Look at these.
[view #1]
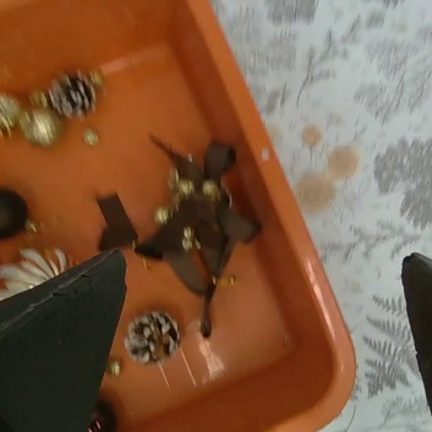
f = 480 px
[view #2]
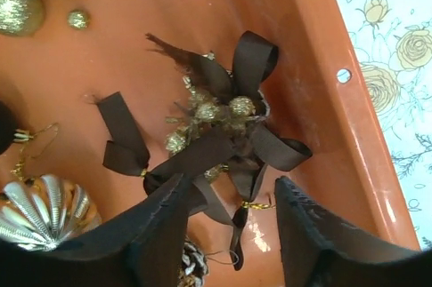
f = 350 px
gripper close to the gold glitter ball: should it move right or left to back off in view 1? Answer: right
